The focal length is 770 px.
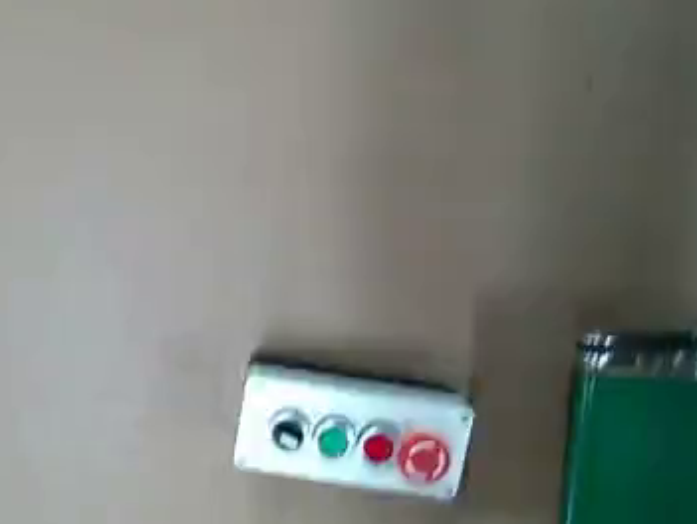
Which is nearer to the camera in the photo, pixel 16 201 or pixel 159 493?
pixel 16 201

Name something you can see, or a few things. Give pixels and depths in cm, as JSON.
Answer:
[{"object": "control box", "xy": [350, 433], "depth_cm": 56.1}]

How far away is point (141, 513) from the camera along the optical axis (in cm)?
62.5

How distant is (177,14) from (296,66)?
9.8 cm

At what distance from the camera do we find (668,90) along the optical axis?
633 millimetres

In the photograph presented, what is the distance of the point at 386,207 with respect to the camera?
2.026 feet

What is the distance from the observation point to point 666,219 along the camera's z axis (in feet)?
2.117

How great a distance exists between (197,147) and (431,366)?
0.845 feet

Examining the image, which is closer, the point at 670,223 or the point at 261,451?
the point at 261,451

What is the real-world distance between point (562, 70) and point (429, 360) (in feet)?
0.818

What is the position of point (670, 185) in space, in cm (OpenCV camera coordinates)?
(25.4, -6.0, 64.2)

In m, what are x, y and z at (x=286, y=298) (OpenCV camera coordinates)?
(-0.050, 0.030, 0.617)

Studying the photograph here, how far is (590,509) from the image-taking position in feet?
1.969

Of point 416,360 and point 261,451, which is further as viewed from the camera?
point 416,360

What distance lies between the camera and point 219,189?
1.971ft

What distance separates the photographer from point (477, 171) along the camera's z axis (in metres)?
0.623

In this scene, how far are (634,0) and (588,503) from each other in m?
0.386

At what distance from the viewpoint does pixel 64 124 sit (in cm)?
58.0
